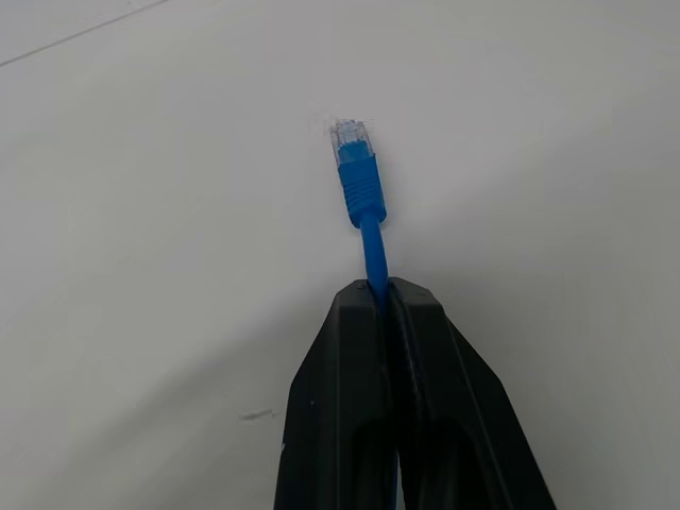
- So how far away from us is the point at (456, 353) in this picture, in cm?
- 6.6 cm.
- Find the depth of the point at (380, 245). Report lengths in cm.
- 9.7 cm.
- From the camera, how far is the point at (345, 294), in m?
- 0.083 m.
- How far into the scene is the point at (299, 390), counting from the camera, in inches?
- 2.6 in.
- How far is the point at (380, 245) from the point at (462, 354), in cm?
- 3.6 cm.
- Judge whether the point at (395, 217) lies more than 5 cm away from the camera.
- Yes.
